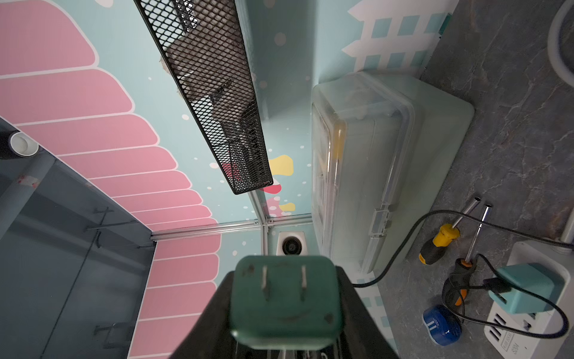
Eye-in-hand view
(1) Say which is nearer to the lens: the spot at (x=190, y=98) or the spot at (x=456, y=253). Reply in plain English.
Solution: The spot at (x=190, y=98), I think.
(2) Farther one, the spot at (x=246, y=103) or the spot at (x=427, y=80)? Reply in plain English.
Solution: I think the spot at (x=427, y=80).
(3) The spot at (x=358, y=179) and the spot at (x=183, y=232): which is further from the camera? Reply in plain English.
Solution: the spot at (x=183, y=232)
(4) Taking depth into account, what's the distance between the spot at (x=456, y=253) and the spot at (x=183, y=232)? In cm, please. No need to be exact. Reply in plain English.
Solution: Looks like 100 cm.
(5) Tell me how far into the scene the spot at (x=205, y=252) sits, measured from the camera. In cm, please. No need to be exact. Reply in plain English.
Solution: It's roughly 92 cm from the lens.
(6) I need the actual distance from the spot at (x=205, y=252) to the spot at (x=246, y=103), not the on-screen one. In cm, please. No need to be exact. Reply in plain English.
Solution: I get 83 cm.
